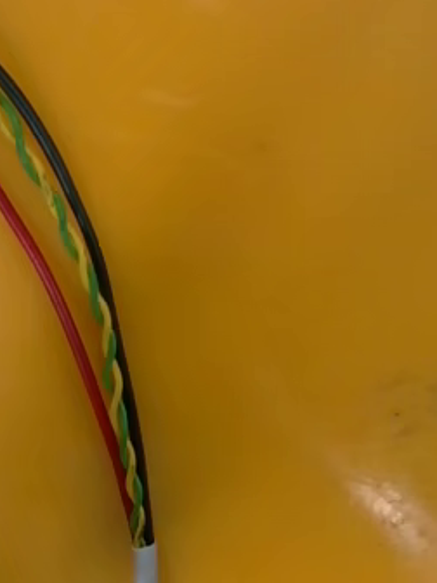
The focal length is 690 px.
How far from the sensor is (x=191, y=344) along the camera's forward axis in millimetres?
110

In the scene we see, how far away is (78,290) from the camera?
0.105 m

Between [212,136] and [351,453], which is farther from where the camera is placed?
[351,453]

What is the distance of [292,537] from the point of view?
0.125 meters

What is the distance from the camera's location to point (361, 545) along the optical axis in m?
0.127

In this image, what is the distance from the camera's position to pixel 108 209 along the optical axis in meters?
0.101

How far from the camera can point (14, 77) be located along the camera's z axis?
9.4 cm

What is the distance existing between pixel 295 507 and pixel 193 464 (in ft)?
0.070

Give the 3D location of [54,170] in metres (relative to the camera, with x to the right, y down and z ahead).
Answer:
(-0.023, -0.017, 0.098)

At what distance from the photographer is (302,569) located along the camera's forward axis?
0.418 feet

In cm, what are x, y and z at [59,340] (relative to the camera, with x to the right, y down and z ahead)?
(-2.5, 0.8, 10.7)

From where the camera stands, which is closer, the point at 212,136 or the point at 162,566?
the point at 212,136

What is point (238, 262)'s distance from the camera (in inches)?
4.18

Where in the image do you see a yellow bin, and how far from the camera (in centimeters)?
[373, 236], 10.7 centimeters

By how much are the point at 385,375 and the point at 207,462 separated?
34 mm

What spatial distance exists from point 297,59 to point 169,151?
0.070 feet

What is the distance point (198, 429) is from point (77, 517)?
0.028 metres

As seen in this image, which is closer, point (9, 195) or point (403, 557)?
point (9, 195)
